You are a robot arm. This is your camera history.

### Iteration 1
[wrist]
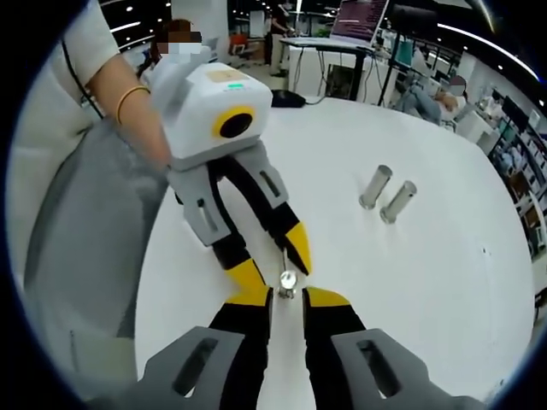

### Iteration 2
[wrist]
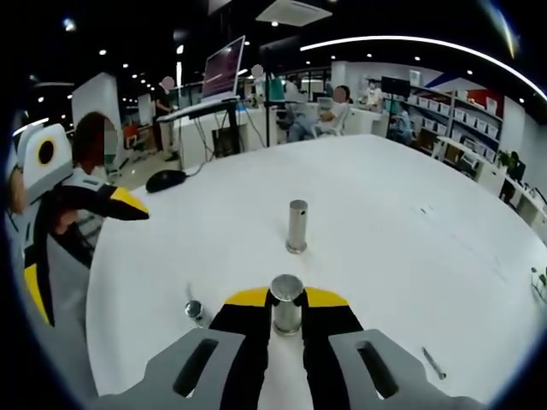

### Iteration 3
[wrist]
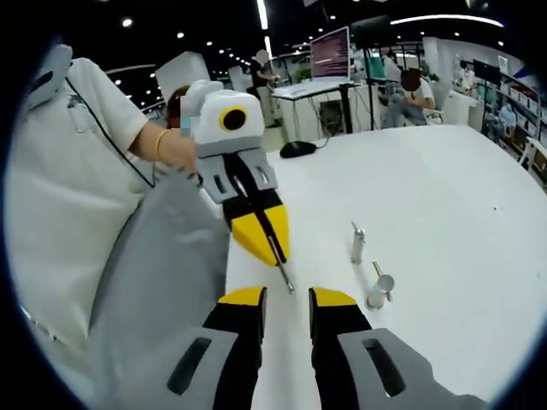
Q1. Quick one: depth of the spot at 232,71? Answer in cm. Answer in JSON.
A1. {"answer_cm": 393.8}

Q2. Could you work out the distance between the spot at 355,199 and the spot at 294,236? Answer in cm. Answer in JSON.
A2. {"answer_cm": 13.9}

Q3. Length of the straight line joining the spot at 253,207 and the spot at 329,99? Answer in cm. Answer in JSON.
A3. {"answer_cm": 197.2}

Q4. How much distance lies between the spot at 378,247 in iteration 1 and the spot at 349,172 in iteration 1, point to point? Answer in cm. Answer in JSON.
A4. {"answer_cm": 12.6}

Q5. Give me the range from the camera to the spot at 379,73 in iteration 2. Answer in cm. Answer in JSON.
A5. {"answer_cm": 354.9}

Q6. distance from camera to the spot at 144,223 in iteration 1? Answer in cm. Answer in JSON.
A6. {"answer_cm": 22.6}

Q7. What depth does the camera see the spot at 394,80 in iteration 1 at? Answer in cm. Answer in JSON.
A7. {"answer_cm": 131.5}

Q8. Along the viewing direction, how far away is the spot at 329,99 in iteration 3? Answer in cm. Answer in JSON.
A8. {"answer_cm": 165.5}

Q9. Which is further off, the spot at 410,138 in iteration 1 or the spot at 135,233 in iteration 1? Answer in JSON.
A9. {"answer": "spot at 410,138 in iteration 1"}

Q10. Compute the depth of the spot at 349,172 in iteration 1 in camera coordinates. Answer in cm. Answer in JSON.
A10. {"answer_cm": 26.7}

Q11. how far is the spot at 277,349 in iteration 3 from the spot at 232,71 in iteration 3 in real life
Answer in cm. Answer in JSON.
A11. {"answer_cm": 573.9}

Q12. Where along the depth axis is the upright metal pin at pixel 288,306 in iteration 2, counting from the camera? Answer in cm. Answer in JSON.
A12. {"answer_cm": 10.3}

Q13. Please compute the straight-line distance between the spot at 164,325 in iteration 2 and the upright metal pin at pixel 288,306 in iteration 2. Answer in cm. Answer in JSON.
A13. {"answer_cm": 13.7}

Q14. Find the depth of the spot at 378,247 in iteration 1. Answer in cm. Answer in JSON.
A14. {"answer_cm": 19.7}

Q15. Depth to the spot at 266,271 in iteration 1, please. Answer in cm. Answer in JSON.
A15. {"answer_cm": 18.3}

